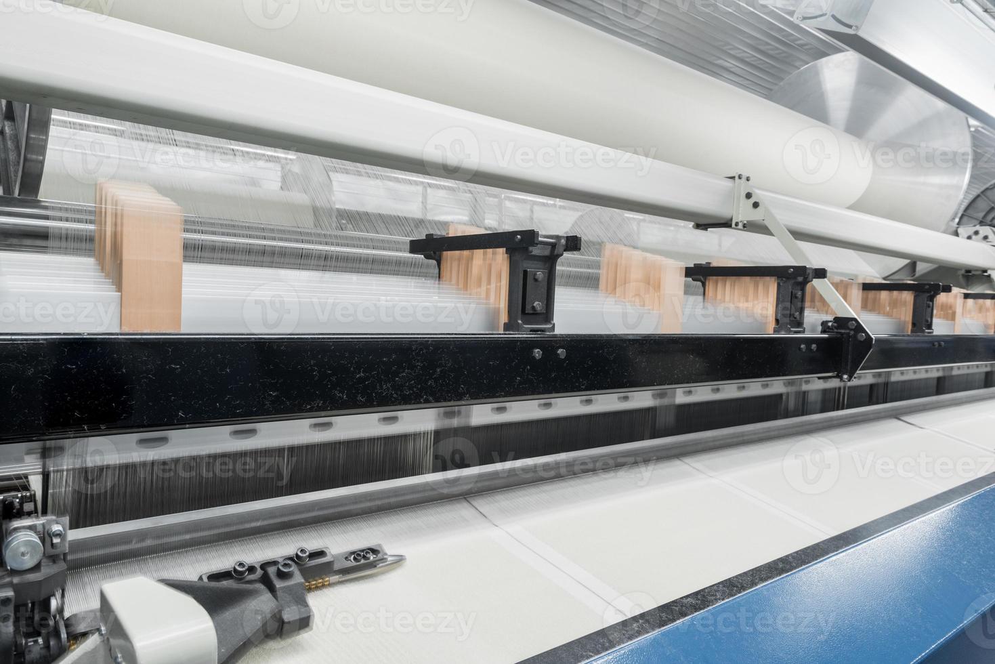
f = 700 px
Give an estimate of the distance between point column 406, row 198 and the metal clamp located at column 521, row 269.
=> Around 0.50 metres.
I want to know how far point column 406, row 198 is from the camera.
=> Somewhere near 1.49 metres.
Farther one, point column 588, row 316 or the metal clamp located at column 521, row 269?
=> That would be point column 588, row 316.
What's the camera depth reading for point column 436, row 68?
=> About 1.28 metres.
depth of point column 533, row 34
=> Looks like 1.39 metres.
